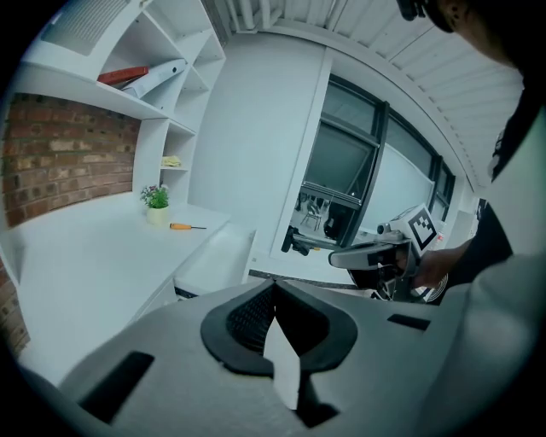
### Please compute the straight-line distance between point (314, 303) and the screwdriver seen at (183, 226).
626 millimetres

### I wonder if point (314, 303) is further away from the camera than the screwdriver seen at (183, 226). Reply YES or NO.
NO

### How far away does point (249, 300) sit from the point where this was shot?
70 millimetres

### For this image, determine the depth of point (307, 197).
1486 millimetres

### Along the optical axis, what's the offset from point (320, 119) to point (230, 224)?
-335 millimetres

